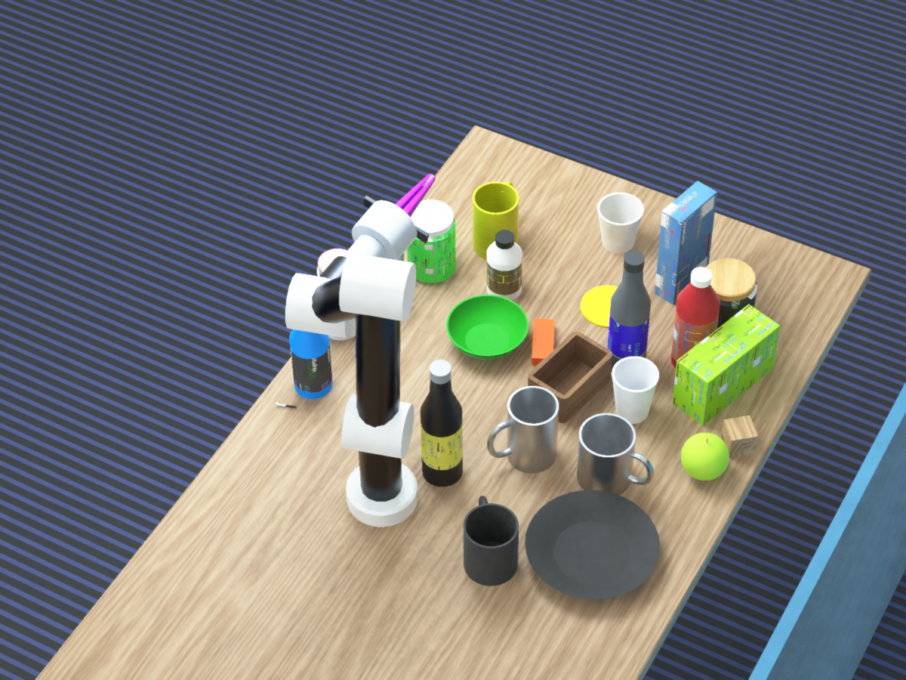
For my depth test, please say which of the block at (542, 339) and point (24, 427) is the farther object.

Point (24, 427) is the more distant one.

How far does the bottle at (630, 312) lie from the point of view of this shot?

Roughly 3.06 m.

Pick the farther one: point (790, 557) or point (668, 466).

Point (790, 557) sits farther back.

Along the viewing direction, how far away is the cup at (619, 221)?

Somewhere near 3.36 m.

